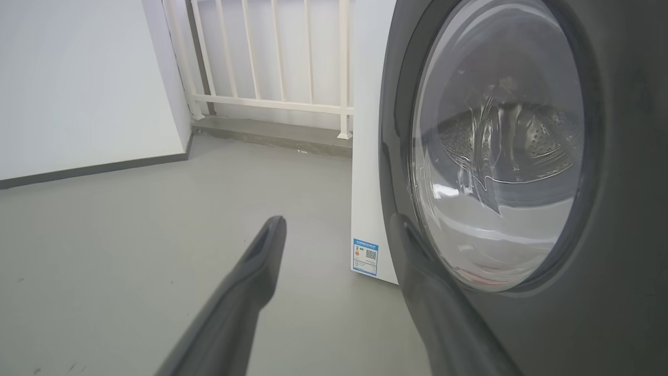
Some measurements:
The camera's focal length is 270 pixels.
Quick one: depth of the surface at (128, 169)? about 154.3 centimetres
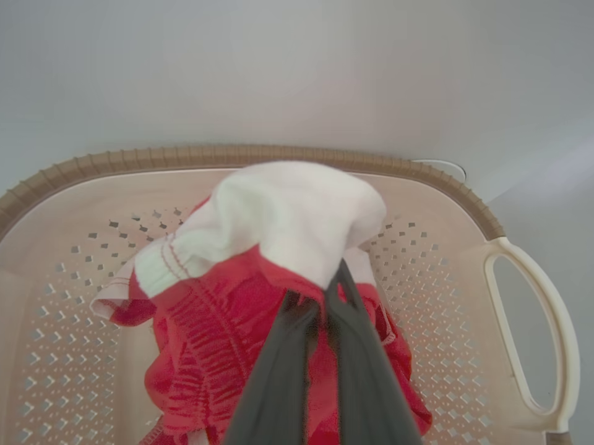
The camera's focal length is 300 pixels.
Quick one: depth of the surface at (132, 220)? about 24.8 centimetres
